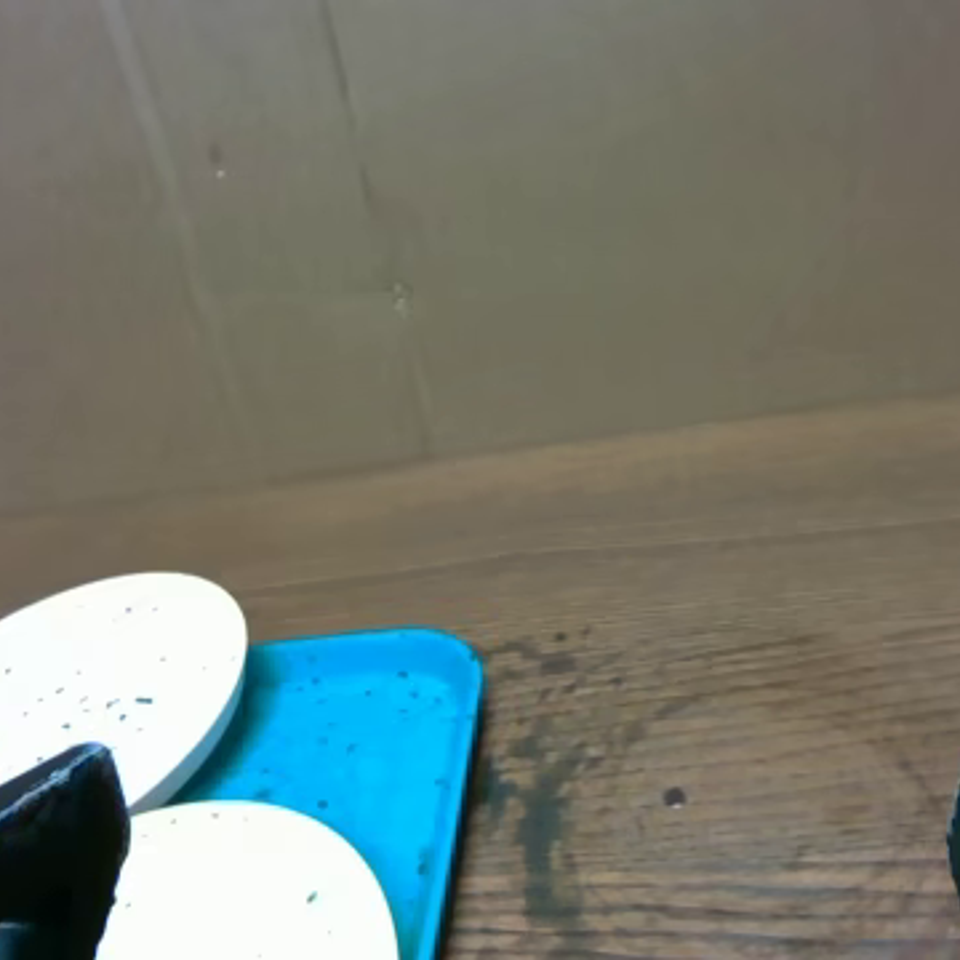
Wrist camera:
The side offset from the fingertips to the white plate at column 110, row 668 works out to 21.7cm to the left.
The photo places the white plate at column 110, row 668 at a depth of 43.7cm.
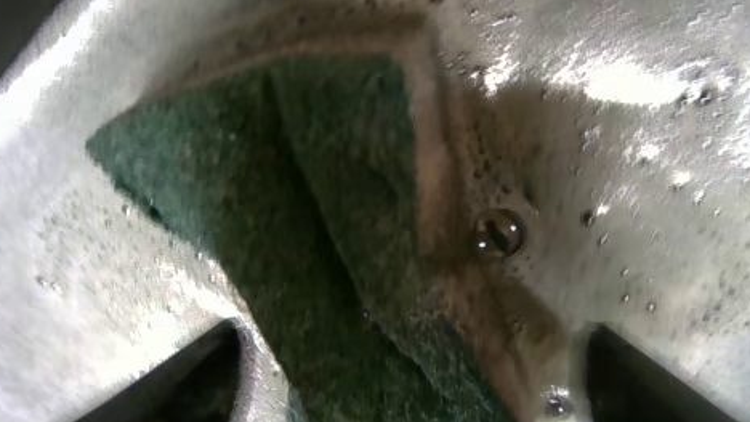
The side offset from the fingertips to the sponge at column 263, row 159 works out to 2.1cm to the left.
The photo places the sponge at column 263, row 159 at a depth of 7.5cm.
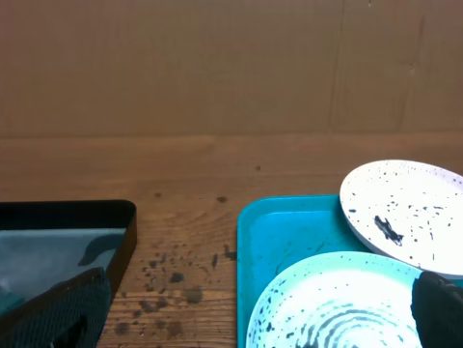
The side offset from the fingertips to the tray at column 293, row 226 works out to 3.8cm to the right.
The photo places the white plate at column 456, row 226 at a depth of 35.3cm.
